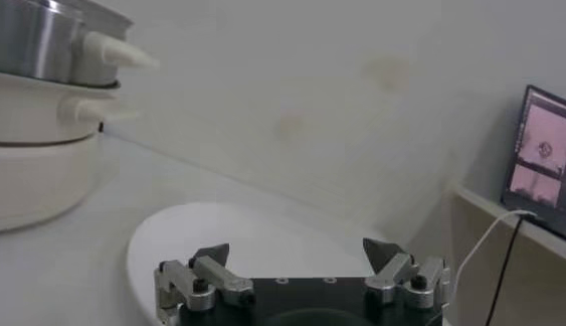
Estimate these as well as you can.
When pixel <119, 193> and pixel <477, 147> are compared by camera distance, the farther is pixel <477, 147>.
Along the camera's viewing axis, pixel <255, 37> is 25.7 inches out.
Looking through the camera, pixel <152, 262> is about 12.5 inches away.
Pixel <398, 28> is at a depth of 26.0 inches.
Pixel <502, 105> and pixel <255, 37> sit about 21.4 inches from each other.
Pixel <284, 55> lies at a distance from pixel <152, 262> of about 18.9 inches.
